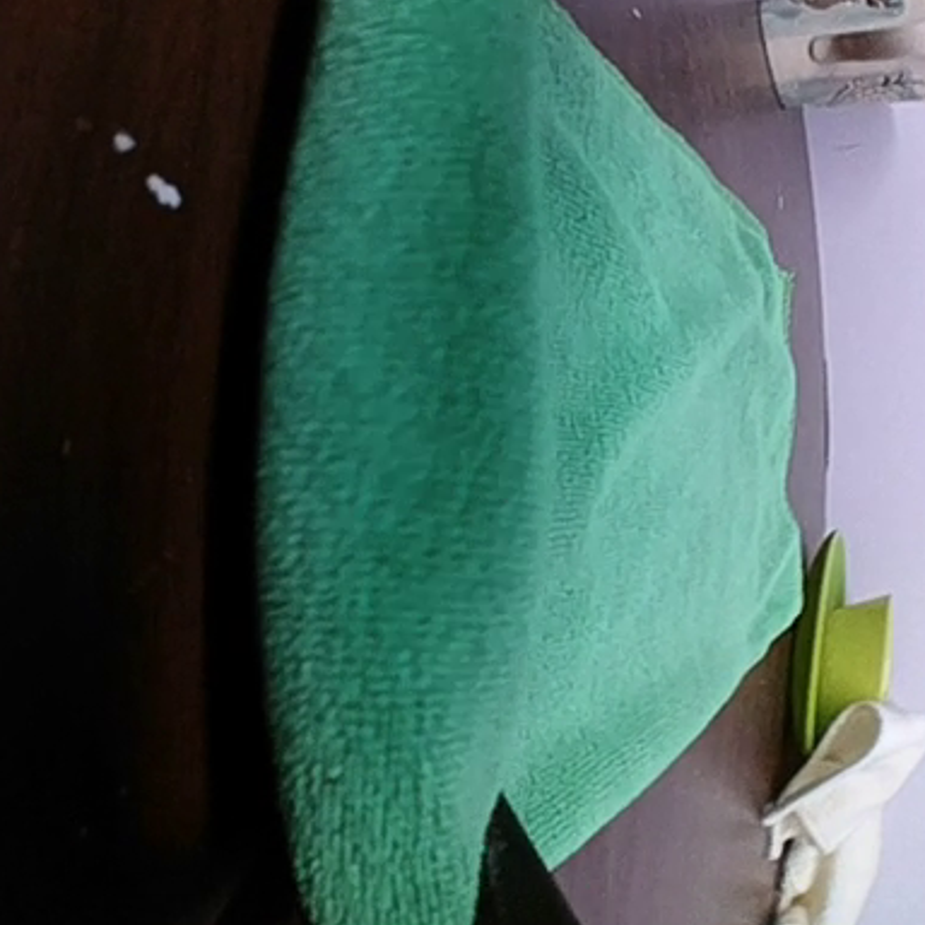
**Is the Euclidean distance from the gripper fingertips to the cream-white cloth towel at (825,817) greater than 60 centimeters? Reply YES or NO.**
NO

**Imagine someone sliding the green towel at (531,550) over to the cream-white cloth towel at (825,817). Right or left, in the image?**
right

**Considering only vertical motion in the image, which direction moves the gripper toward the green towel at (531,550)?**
up

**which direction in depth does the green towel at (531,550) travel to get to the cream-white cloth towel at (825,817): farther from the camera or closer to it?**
farther

